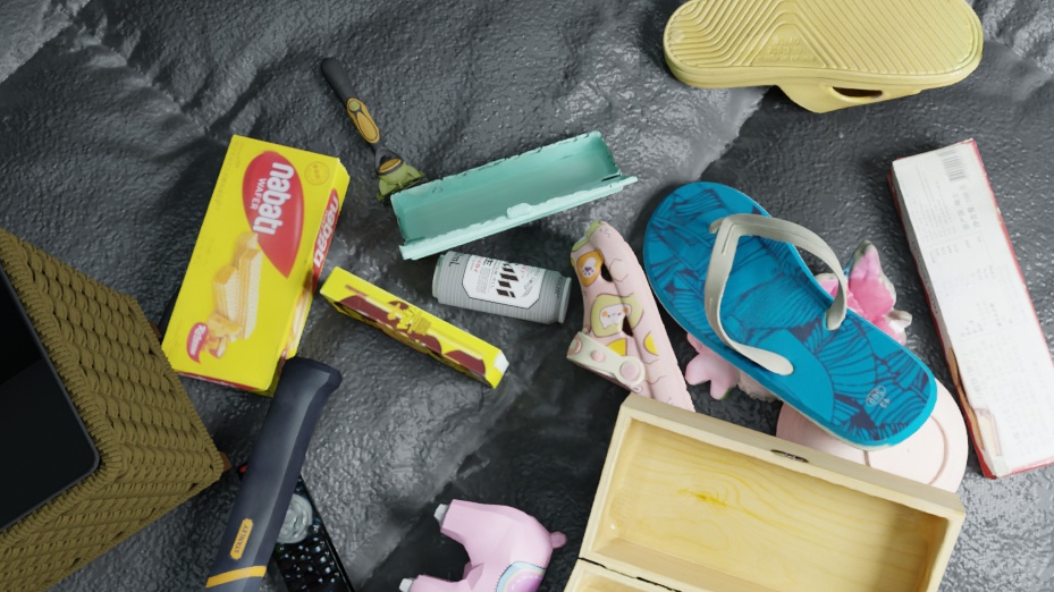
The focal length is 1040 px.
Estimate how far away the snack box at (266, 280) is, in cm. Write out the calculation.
Edges: (295, 148), (220, 385)
Actual size: about 20.1 cm
Apparent size = sqrt((295 - 220)^2 + (385 - 148)^2) = 249 px
Distance = focal length * actual size / apparent size = 1040 * 20.1 / 249 = 84.0 cm
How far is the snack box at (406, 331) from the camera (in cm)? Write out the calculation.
Edges: (323, 281), (505, 373)
Actual size: about 16.2 cm
Apparent size = sqrt((505 - 323)^2 + (373 - 281)^2) = 204 px
Distance = focal length * actual size / apparent size = 1040 * 16.2 / 204 = 82.6 cm
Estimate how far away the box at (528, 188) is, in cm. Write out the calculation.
Edges: (399, 229), (614, 158)
Actual size: about 18.0 cm
Apparent size = sqrt((614 - 399)^2 + (229 - 158)^2) = 226 px
Distance = focal length * actual size / apparent size = 1040 * 18.0 / 226 = 82.8 cm
